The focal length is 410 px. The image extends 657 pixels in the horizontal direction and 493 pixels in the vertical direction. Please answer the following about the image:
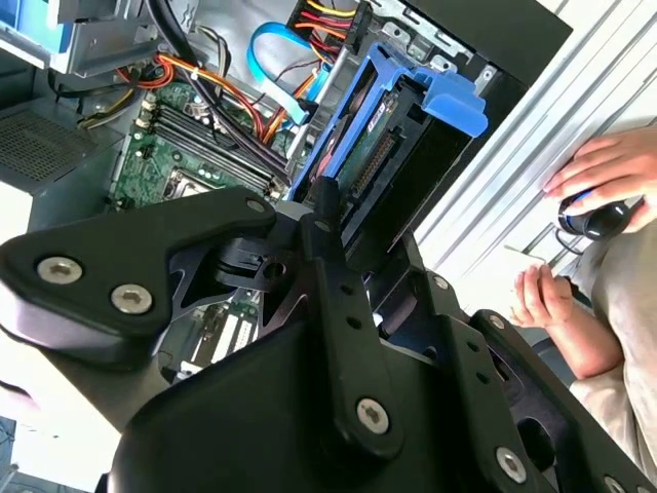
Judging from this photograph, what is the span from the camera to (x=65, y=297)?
0.207 feet

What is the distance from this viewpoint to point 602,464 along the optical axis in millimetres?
81

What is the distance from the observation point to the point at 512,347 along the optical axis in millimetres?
108

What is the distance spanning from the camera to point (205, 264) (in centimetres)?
10.4

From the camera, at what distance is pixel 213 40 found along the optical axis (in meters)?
0.349

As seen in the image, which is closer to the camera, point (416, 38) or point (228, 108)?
point (416, 38)

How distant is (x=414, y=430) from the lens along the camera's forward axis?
73 millimetres

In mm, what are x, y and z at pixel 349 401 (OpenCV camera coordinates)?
(4, 25, 65)

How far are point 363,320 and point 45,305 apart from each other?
2.22 inches

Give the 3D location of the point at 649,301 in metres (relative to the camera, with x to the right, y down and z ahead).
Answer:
(0.434, 0.078, 0.542)

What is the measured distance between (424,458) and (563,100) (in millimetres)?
436

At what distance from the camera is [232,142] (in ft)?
1.359

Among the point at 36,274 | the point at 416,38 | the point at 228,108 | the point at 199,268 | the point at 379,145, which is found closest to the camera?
the point at 36,274

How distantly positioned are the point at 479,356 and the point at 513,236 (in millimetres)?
435

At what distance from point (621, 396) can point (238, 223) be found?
70.4cm

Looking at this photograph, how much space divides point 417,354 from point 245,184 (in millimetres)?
378

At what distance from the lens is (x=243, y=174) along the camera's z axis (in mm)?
437

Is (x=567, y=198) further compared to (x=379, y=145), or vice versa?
(x=567, y=198)

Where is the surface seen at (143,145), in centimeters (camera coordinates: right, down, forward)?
(-19.5, -10.4, 42.7)

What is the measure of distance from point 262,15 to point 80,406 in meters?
0.390

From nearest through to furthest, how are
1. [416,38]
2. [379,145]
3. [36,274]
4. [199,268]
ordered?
[36,274], [199,268], [379,145], [416,38]

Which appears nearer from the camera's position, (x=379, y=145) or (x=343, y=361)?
(x=343, y=361)

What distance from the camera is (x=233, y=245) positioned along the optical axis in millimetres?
104
